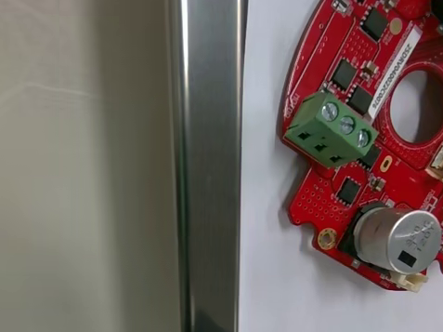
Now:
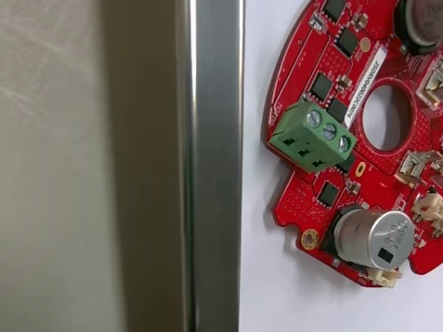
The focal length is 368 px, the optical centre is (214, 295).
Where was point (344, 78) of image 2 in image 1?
moved
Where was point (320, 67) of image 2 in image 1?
moved
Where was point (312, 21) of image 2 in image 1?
moved
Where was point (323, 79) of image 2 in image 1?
moved
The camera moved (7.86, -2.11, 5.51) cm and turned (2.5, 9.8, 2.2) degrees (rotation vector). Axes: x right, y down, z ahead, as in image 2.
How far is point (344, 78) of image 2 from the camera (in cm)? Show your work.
Match in image 1: it moved, so can't triangulate
Depth ≈ 10.9 cm
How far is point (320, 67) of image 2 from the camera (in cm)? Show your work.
Match in image 1: it moved, so can't triangulate
Depth ≈ 10.5 cm
